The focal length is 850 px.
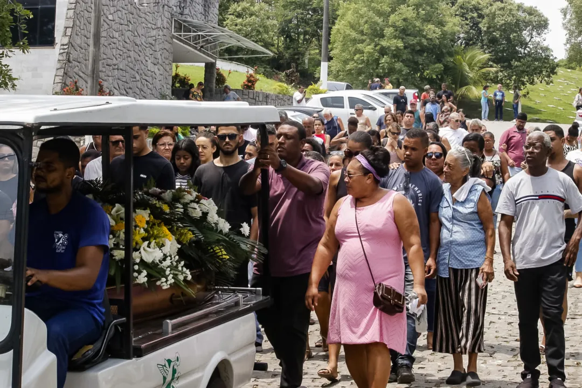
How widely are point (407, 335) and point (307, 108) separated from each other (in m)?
19.1

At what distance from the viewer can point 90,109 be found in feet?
13.1

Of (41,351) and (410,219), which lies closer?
(41,351)

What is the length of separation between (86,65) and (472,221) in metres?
19.3

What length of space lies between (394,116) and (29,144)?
14.9 meters

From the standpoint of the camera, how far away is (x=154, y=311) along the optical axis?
5.18 meters

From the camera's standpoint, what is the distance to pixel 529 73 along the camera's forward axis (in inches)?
2199

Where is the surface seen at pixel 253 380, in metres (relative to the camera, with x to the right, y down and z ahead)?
(-0.34, 1.65, 7.52)

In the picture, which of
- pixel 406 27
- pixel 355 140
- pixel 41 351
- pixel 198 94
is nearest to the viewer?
pixel 41 351

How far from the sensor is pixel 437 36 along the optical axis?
163 feet

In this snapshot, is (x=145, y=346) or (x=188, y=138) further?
(x=188, y=138)

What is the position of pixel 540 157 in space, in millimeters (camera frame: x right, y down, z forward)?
(2132, -315, 7230)

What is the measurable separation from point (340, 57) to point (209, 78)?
17.8m

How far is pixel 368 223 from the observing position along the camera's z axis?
607cm

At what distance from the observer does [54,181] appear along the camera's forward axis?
176 inches

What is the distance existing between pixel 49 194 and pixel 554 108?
55199 mm

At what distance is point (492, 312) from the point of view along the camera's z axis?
34.1ft

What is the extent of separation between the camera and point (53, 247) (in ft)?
14.6

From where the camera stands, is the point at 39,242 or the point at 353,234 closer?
the point at 39,242

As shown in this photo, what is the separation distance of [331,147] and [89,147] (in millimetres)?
10832

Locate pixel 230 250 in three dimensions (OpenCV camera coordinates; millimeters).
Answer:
(-422, 392, 5895)

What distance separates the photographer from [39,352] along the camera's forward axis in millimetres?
3893

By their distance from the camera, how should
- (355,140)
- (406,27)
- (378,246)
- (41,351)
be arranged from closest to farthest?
(41,351) < (378,246) < (355,140) < (406,27)
